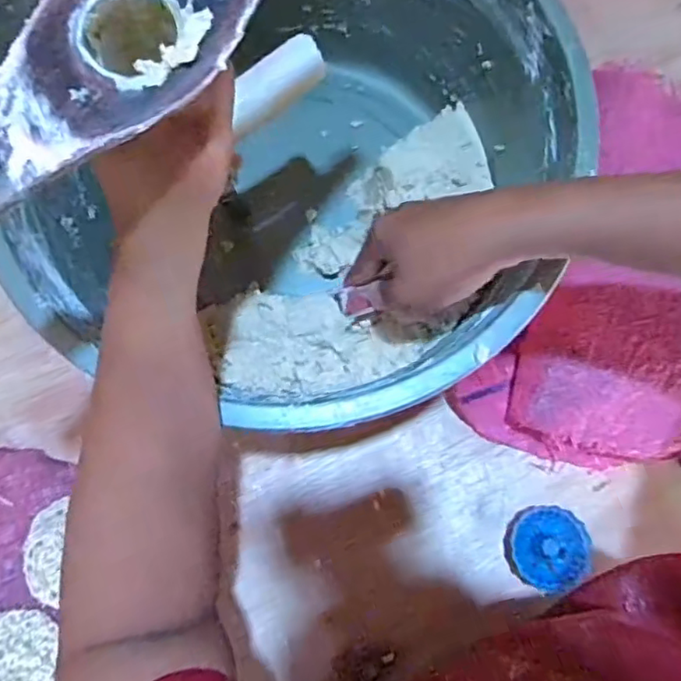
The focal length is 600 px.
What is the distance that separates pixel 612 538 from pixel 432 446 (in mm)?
159

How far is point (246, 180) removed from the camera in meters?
0.559

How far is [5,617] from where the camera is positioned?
1.535ft

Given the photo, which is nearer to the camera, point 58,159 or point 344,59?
point 58,159

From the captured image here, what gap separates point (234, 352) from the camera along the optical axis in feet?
1.465

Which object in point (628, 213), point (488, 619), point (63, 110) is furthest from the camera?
point (488, 619)

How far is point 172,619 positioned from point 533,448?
0.322 metres

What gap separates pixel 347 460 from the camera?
0.505m

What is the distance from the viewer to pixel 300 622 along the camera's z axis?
48.0 cm

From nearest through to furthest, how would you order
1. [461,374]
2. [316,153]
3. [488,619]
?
[461,374] < [488,619] < [316,153]

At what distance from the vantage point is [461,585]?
482mm

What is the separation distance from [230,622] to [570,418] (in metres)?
0.317

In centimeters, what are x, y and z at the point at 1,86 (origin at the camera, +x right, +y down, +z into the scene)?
(-12.1, -9.1, 21.2)

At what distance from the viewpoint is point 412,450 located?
510mm

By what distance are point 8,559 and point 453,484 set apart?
14.32 inches

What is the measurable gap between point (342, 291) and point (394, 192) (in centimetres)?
10.1

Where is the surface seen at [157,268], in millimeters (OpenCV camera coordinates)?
(-87, -34, 283)

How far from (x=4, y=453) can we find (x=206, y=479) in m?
0.275

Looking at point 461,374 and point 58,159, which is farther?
point 461,374

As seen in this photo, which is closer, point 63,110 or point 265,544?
point 63,110

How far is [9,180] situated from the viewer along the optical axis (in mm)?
210

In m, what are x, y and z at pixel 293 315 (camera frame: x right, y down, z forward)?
(-0.034, -0.018, 0.431)

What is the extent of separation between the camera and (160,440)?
0.308 metres
